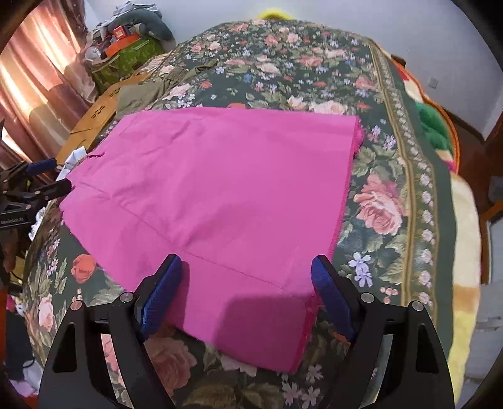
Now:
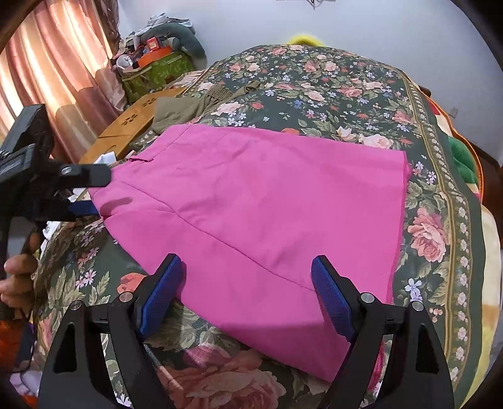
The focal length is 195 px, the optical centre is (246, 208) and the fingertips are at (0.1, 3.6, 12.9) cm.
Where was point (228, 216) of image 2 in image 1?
[156, 195]
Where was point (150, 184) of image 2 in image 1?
[96, 177]
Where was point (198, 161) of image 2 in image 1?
[140, 148]
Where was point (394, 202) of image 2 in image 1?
[339, 169]
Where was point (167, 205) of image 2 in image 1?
[105, 194]
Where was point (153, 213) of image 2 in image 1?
[95, 201]
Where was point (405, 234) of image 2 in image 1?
[350, 203]
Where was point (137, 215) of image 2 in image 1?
[83, 206]
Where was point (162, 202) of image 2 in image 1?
[102, 192]
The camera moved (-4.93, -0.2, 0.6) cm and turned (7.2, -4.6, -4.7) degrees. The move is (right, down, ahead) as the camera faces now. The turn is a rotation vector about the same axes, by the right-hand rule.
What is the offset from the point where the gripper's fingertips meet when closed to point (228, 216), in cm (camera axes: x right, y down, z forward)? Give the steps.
In image 1: (156, 195)
Lens distortion: too large to triangulate
Depth by eye ≈ 14.5 cm
Right of the camera = (x − centre x) × depth ÷ focal length = (228 − 246) × 14.5 ÷ 195 = -1.3 cm
Down from the camera = (y − centre y) × depth ÷ focal length = (216 − 208) × 14.5 ÷ 195 = 0.6 cm
Offset = (right, down, depth) − fingertips = (-1.3, 0.6, 14.5) − (0.1, 3.6, 12.9) = (-1.4, -3.0, 1.6) cm
If I closed now, would that point be between the fingertips? no
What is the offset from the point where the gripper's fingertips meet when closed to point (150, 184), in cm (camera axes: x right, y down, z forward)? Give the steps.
In image 1: (96, 177)
Lens distortion: too large to triangulate
Depth by eye ≈ 16.7 cm
Right of the camera ≈ -9.0 cm
Down from the camera ≈ -2.3 cm
Offset = (right, down, depth) − fingertips = (-9.0, -2.3, 16.7) − (0.1, 3.6, 12.9) = (-9.1, -5.9, 3.8) cm
If I closed now, would that point be between the fingertips? no
